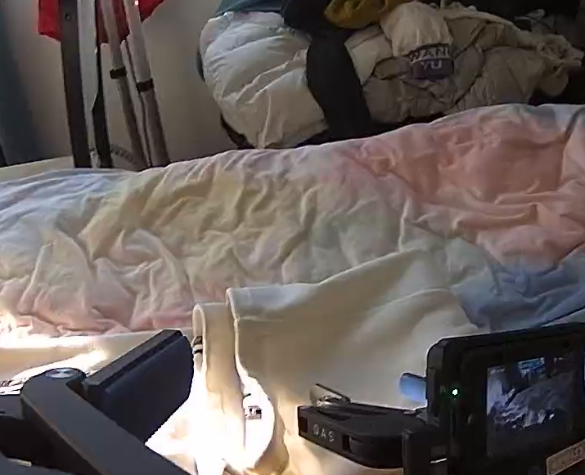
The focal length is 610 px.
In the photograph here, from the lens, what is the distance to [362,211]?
824 mm

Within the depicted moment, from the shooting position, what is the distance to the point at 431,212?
0.807 m

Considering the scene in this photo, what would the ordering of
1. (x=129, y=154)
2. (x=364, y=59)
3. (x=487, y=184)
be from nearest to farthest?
(x=487, y=184), (x=364, y=59), (x=129, y=154)

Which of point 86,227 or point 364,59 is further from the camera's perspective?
point 364,59

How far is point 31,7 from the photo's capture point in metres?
1.775

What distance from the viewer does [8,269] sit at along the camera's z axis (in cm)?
77.9

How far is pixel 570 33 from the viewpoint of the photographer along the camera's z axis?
5.634ft

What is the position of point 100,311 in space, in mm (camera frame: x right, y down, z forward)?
(-236, 91, 722)

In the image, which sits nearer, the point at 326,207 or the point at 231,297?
the point at 231,297

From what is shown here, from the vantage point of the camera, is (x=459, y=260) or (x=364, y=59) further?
(x=364, y=59)

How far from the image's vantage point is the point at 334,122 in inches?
56.32

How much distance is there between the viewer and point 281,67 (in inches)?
57.16

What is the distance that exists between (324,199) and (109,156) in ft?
3.153

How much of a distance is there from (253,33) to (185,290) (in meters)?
0.995

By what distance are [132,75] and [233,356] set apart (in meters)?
1.478

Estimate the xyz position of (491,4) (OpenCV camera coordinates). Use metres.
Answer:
(0.558, -0.670, 1.604)

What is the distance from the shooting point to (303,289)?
0.610 m

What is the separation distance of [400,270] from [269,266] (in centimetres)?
18.5

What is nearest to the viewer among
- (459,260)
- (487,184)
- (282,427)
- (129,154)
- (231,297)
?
(282,427)

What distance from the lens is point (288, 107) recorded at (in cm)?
140.1

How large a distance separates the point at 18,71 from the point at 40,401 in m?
2.081

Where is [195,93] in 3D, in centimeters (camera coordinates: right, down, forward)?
(-32.5, -46.5, 196.5)

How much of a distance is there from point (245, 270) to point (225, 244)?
0.202 ft
